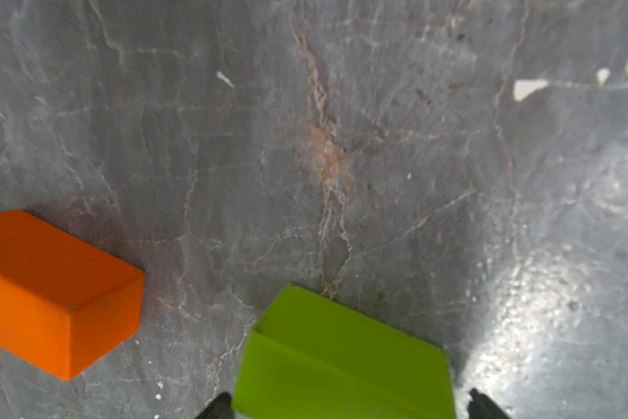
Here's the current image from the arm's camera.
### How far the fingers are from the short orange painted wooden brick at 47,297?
108 millimetres

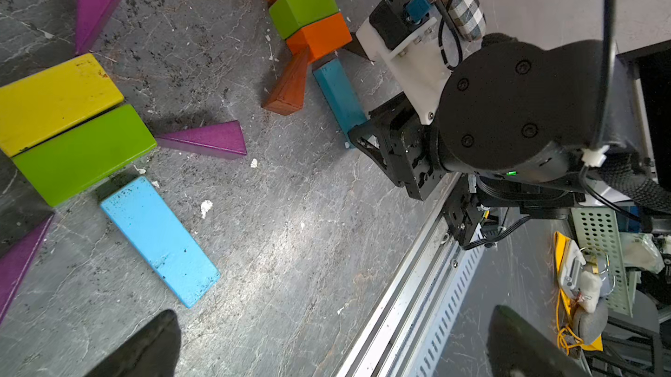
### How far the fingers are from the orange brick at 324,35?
259 millimetres

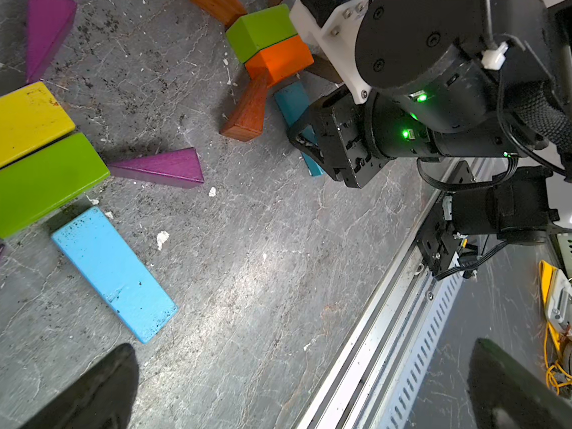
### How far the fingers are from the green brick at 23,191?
174 millimetres

